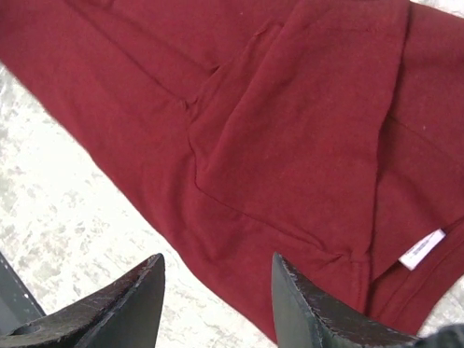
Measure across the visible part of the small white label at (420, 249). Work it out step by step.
Real size ≈ 3.2 cm
Endpoints: (405, 265), (441, 230)
Apparent size = sqrt((441 - 405)^2 + (265 - 230)^2) = 50 px
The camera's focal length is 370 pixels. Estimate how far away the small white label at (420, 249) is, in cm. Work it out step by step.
Distance = focal length * real size / apparent size = 370 * 3.2 / 50 = 23.7 cm
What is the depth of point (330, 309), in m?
0.090
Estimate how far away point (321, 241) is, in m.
0.270
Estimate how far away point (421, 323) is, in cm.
24.2
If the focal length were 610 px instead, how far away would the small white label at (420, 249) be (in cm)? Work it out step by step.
Distance = focal length * real size / apparent size = 610 * 3.2 / 50 = 39.0 cm
